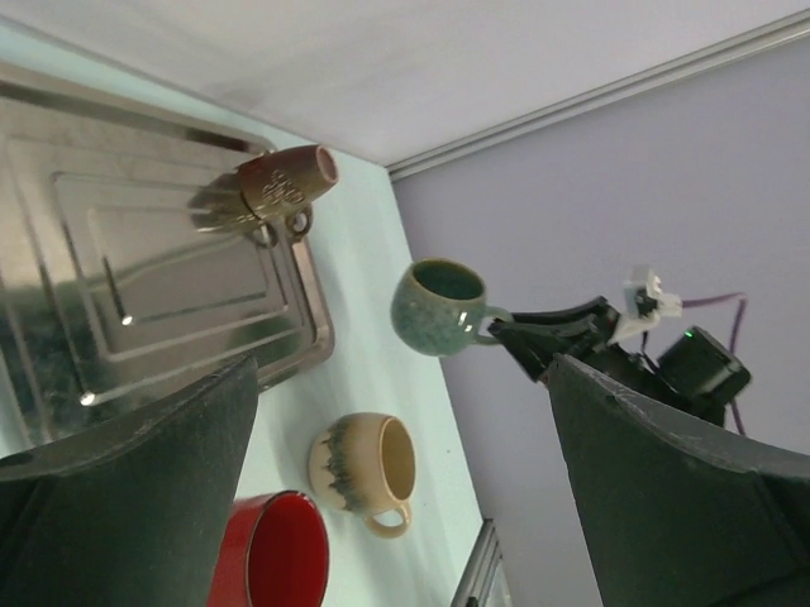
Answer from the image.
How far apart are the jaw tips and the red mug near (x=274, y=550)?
29.1 cm
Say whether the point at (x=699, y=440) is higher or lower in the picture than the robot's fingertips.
lower
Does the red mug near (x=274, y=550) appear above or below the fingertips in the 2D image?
below
